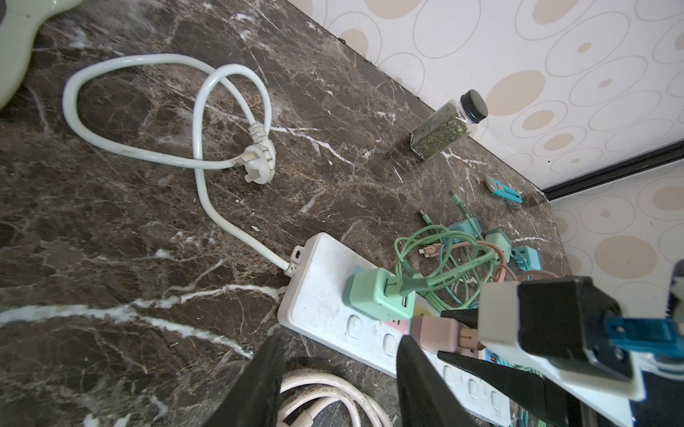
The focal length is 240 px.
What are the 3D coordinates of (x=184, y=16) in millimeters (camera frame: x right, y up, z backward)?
(-161, 188, -241)

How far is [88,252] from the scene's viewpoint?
0.15m

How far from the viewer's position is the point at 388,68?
1.517ft

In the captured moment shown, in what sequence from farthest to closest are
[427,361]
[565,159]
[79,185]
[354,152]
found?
[565,159], [354,152], [79,185], [427,361]

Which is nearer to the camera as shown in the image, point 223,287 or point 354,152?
point 223,287

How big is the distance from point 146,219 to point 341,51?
34.4 cm

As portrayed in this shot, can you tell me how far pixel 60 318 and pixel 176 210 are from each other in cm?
8.5

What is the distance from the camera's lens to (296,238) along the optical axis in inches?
9.28

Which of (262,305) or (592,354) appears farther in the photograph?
(262,305)

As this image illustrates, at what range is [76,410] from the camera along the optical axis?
0.13 metres

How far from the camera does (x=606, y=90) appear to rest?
1.589 ft

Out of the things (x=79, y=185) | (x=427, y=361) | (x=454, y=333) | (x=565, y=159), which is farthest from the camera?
(x=565, y=159)

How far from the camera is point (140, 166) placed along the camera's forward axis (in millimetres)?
182

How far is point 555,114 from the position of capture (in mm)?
542

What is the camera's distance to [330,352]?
0.22 metres

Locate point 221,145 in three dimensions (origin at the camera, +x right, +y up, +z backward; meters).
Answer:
(-0.113, 0.060, -0.223)

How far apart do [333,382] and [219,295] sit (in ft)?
0.37

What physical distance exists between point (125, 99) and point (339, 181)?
204 millimetres

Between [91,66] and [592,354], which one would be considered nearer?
[592,354]

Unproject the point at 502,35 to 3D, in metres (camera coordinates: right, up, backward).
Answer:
(0.273, 0.284, -0.411)

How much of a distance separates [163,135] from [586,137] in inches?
33.46

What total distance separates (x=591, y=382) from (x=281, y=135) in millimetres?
276

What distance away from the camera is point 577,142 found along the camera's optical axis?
0.60 m
